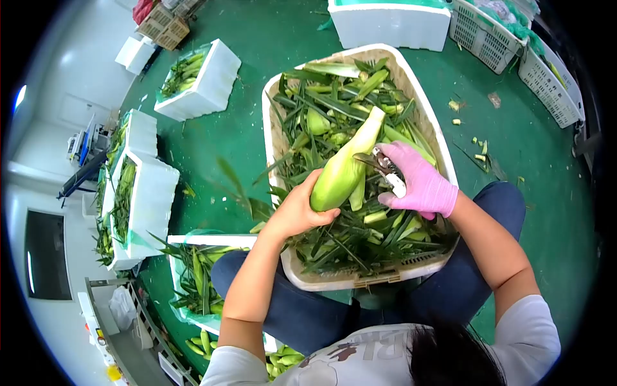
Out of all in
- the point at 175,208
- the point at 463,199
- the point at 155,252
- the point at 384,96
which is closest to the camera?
the point at 463,199

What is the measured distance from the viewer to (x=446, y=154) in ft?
1.270

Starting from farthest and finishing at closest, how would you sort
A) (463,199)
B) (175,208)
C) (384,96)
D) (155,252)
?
(175,208)
(155,252)
(384,96)
(463,199)

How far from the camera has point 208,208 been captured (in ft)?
3.705

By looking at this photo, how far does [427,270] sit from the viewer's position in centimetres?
36.9

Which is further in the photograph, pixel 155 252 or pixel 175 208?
pixel 175 208

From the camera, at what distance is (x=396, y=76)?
517 mm

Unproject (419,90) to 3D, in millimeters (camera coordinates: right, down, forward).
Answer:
(311, -270, 422)

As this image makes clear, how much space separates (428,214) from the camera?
0.972ft

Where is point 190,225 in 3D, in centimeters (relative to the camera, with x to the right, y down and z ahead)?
(-81.9, 25.3, 121.4)

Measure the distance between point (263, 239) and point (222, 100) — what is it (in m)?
1.148

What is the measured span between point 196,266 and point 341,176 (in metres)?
0.938

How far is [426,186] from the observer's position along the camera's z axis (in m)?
0.259

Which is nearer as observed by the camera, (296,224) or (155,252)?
(296,224)

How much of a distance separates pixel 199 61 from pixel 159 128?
41.73 inches

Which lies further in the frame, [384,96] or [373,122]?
[384,96]

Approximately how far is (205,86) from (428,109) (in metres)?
1.153

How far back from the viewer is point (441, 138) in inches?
15.50

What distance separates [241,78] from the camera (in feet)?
3.879

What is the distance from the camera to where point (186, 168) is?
1285 millimetres

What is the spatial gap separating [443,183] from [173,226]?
1672 mm

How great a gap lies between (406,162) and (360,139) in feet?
0.275

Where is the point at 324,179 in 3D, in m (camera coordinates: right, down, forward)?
(0.030, -0.016, 0.314)
